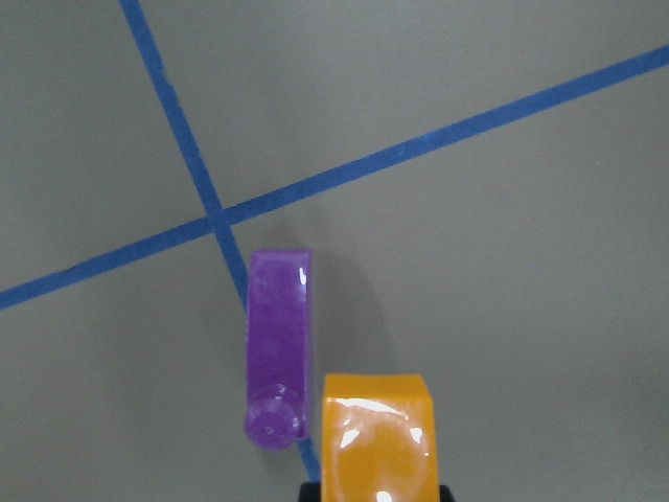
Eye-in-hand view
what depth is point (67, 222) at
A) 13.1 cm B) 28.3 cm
B) 28.3 cm
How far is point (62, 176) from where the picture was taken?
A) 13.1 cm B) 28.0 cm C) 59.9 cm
B) 28.0 cm
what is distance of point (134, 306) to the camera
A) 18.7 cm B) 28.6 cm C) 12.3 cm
B) 28.6 cm
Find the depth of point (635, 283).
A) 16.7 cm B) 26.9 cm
B) 26.9 cm
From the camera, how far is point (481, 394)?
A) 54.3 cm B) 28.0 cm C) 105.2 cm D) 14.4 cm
B) 28.0 cm
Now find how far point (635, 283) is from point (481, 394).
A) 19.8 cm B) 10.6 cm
B) 10.6 cm
